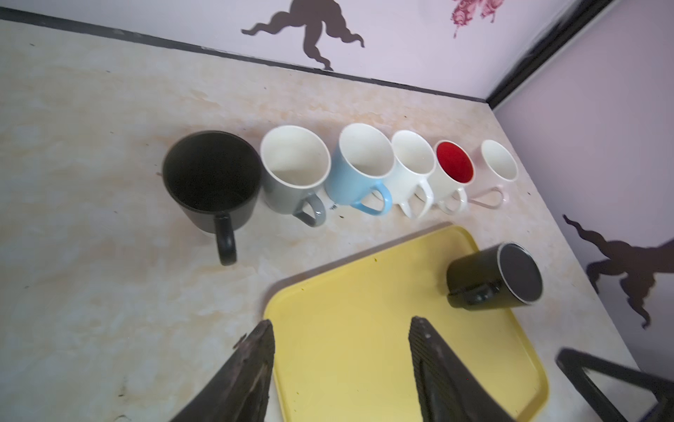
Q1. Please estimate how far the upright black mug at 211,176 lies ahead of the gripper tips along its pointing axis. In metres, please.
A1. 0.207 m.

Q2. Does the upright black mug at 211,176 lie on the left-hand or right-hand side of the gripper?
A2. Left.

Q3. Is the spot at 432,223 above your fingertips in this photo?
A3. Yes.

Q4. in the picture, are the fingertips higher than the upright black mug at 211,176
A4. No.

